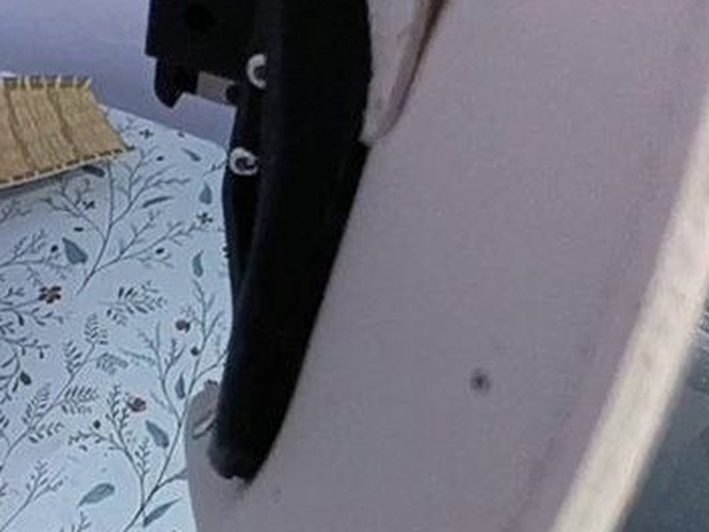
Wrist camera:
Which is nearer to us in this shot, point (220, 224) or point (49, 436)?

point (49, 436)

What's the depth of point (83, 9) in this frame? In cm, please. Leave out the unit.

67.6

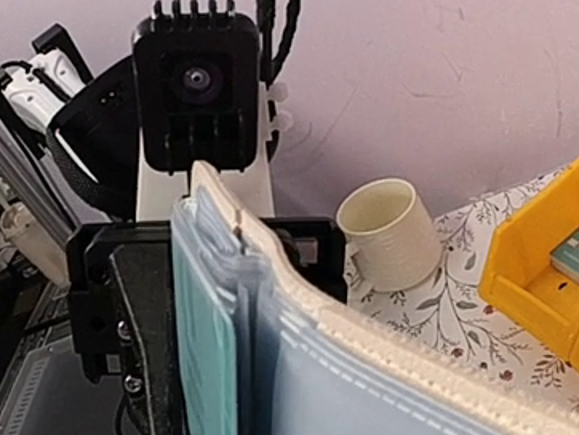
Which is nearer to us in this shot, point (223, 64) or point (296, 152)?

point (223, 64)

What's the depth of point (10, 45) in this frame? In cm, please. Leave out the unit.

58.9

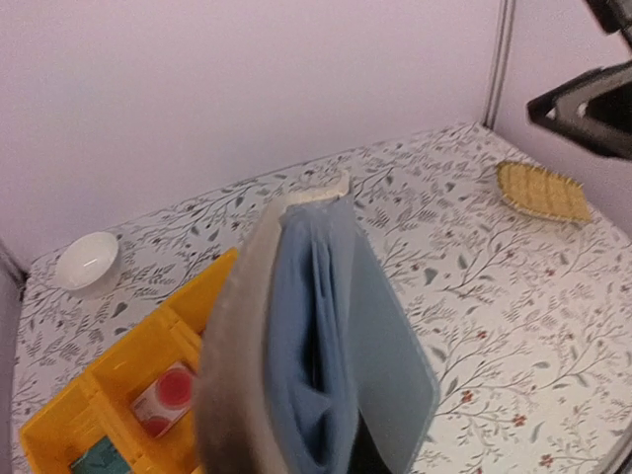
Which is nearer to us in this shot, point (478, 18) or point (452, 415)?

point (452, 415)

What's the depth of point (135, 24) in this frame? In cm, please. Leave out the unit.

38.6

